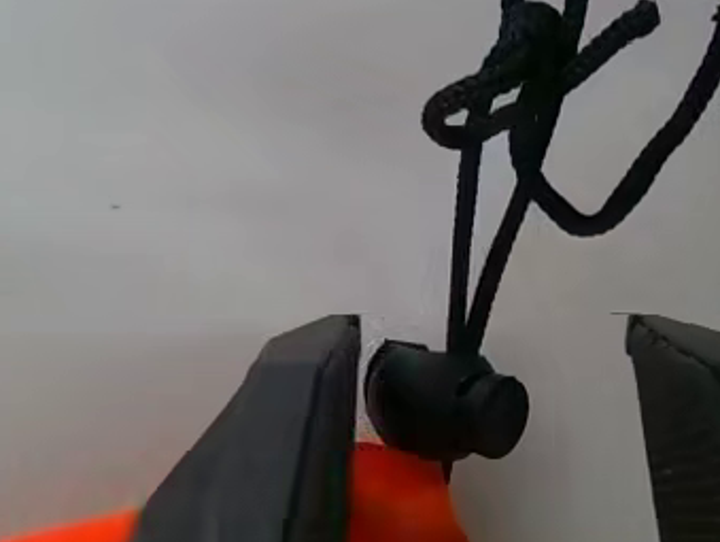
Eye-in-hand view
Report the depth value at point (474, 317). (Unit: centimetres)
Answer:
Roughly 11 cm.
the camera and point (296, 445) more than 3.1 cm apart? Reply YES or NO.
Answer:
YES
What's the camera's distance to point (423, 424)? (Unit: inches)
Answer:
Depth: 4 in.
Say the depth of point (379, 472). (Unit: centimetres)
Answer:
11 cm, roughly.
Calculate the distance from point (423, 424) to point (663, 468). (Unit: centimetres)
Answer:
About 3 cm.
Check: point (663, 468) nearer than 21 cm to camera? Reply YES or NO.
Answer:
YES
